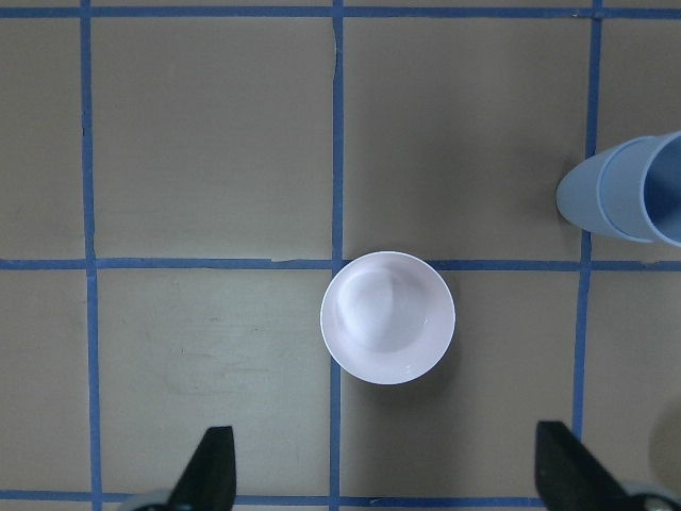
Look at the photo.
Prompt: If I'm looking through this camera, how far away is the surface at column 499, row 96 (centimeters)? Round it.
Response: 47 centimeters.

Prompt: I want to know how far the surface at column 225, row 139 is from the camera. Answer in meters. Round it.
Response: 0.47 meters.

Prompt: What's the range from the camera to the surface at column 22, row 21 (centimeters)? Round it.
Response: 47 centimeters.

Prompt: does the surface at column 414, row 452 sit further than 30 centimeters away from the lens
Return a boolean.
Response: True

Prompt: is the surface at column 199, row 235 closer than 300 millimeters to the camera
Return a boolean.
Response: False

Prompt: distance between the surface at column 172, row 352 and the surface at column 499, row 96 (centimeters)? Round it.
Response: 40 centimeters.

